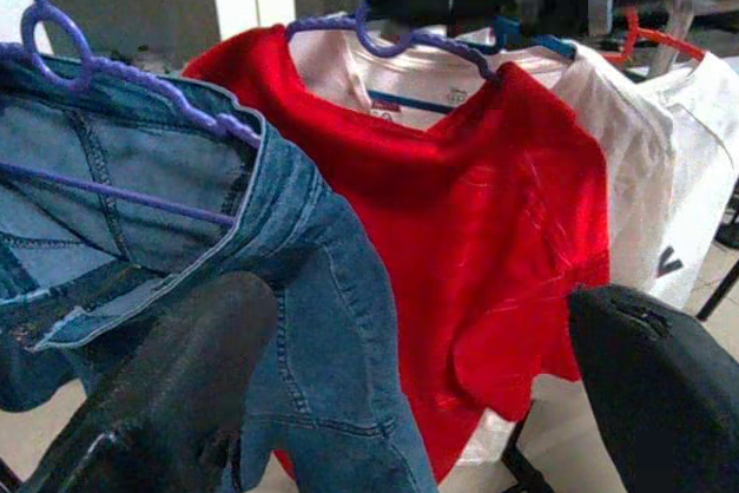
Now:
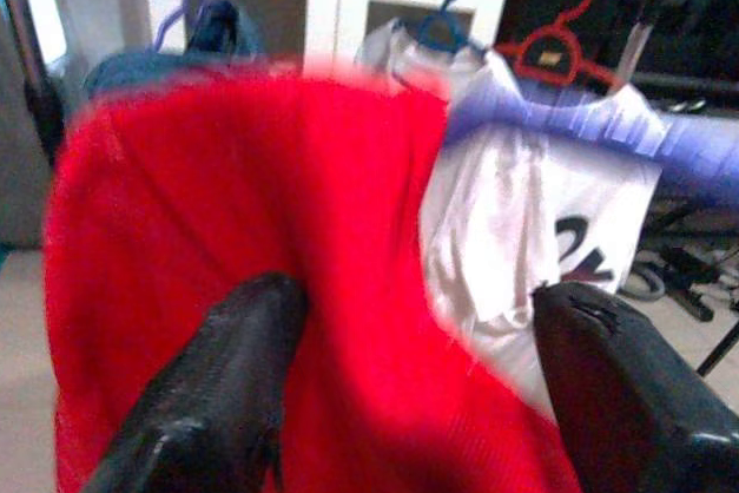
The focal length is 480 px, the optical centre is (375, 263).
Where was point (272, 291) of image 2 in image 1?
moved
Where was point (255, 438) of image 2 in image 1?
on the gripper
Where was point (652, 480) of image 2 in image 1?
on the gripper
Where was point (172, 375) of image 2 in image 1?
on the gripper
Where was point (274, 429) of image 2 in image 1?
on the gripper
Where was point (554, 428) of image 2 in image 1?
on the gripper
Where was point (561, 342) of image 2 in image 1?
on the gripper
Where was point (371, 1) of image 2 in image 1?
out of view
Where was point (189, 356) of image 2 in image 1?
on the gripper
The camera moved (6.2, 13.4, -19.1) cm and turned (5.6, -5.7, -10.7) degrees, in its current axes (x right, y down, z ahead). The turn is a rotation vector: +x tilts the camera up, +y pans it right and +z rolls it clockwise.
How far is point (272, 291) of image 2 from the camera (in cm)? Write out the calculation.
Same point in image 1: it moved, so can't triangulate
Estimated depth: about 9.0 cm
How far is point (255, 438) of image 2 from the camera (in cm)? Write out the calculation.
Same point in image 1: it moves with the camera, so can't triangulate
Estimated depth: about 7.0 cm
